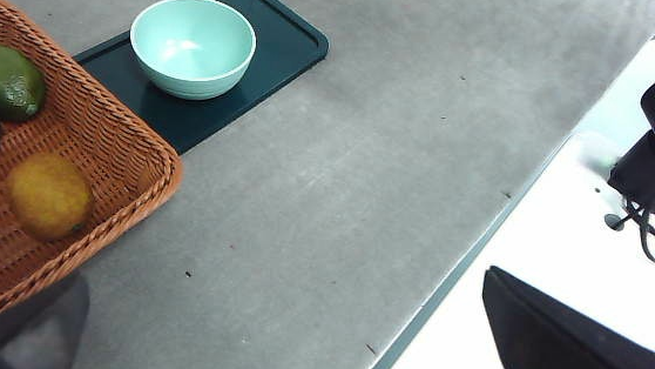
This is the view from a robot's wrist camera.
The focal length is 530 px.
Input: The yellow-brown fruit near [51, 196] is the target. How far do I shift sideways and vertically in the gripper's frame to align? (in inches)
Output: 7.0in left, 3.9in down.
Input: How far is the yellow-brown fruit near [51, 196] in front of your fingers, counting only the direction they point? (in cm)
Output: 26.0cm.
